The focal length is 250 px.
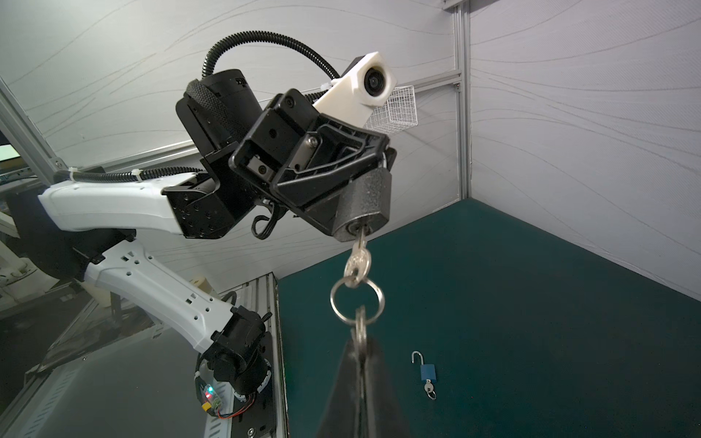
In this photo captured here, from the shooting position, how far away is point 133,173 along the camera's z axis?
299mm

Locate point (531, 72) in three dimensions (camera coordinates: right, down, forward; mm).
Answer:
(397, -308, 586)

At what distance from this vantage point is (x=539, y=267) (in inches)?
22.39

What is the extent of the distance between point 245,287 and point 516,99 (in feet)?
2.921

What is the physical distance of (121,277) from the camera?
34.6 cm

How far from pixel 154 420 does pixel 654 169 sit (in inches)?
39.45

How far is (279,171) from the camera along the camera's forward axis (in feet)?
0.578

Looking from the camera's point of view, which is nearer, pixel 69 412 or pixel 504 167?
pixel 69 412

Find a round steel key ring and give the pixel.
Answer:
(333, 293)

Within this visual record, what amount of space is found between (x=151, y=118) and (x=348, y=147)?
0.608 m

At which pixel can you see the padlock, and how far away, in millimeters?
(366, 201), 113 millimeters

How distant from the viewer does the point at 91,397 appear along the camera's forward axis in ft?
1.704

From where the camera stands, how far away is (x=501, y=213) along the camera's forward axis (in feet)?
2.569

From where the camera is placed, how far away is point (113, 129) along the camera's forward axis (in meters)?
0.524

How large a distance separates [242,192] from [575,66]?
0.662 meters

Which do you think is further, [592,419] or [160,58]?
[160,58]

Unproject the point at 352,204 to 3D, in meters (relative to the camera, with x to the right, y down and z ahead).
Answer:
(-0.005, -0.003, 0.118)

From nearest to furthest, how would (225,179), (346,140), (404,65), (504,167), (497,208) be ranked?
(346,140), (225,179), (404,65), (504,167), (497,208)

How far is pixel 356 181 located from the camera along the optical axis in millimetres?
128
